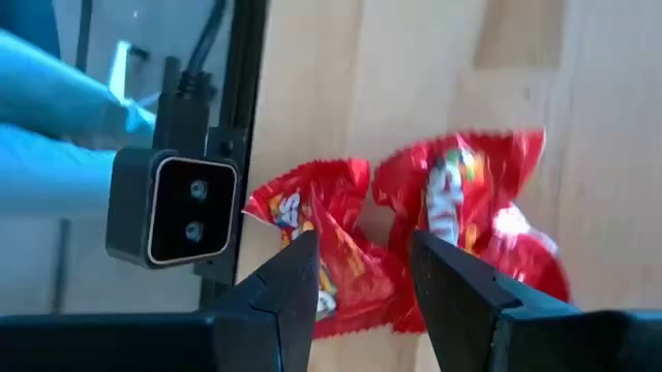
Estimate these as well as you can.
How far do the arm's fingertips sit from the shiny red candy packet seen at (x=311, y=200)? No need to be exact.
4 cm

